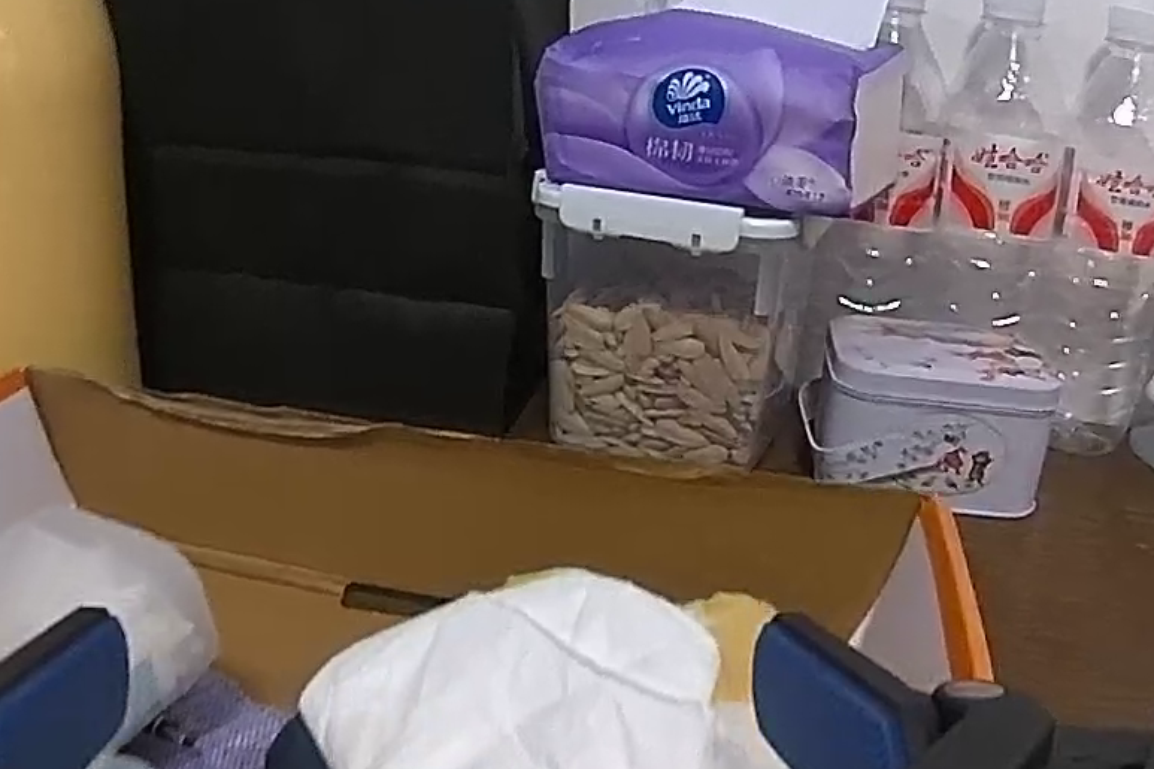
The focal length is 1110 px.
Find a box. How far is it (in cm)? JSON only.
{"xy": [678, 305], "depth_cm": 46.0}
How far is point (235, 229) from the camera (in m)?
0.537
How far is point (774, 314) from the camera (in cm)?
44.8
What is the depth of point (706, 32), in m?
0.432
